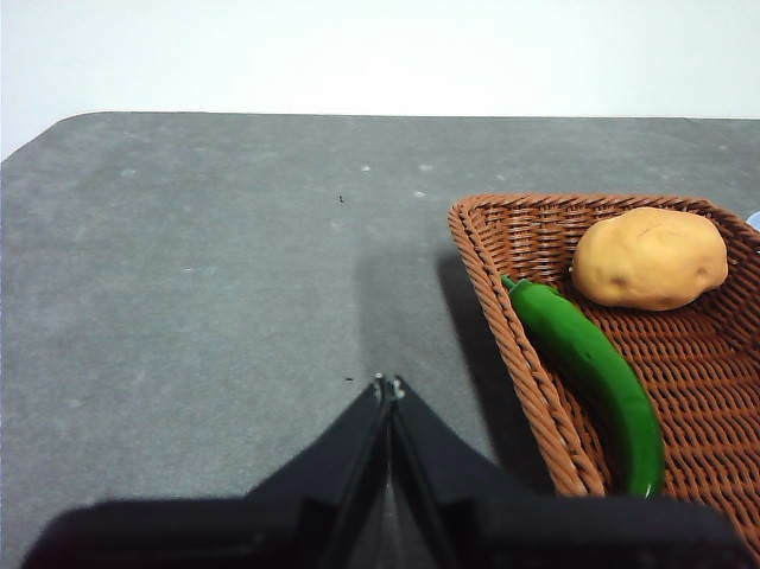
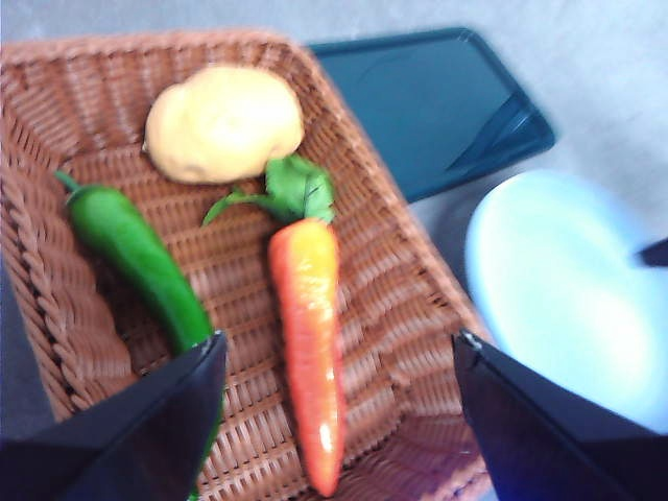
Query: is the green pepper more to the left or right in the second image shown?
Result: left
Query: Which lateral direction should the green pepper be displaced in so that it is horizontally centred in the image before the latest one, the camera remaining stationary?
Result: left
